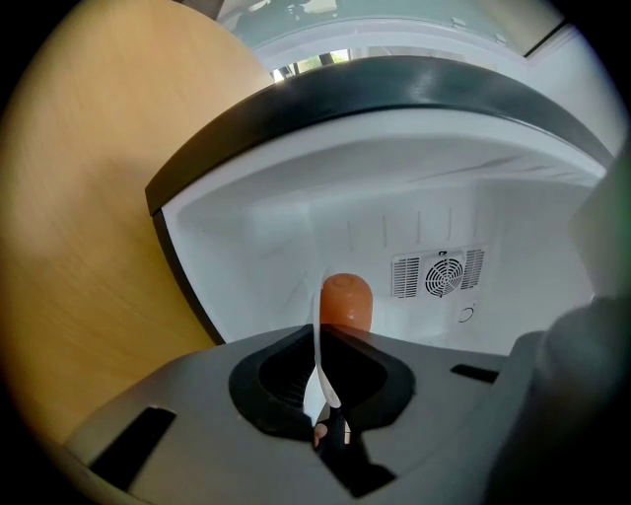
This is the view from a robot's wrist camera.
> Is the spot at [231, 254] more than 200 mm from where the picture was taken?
no
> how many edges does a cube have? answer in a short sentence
a cube has 12 edges.
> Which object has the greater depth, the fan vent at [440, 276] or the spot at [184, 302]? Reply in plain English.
Of the pair the fan vent at [440, 276] and the spot at [184, 302], the one farther out is the fan vent at [440, 276].
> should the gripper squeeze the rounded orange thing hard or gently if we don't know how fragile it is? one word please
gently
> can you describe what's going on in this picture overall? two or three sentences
a grey and black gripper is reaching over a white, dark-rimmed container with a smooth orange object in it. a round fan grille with slatted vents beside it is visible on the inside of the container. a light wood-coloured surface is on the left, and there's some glass at the top.
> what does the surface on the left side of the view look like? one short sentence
it's a smooth, light wood-coloured surface.
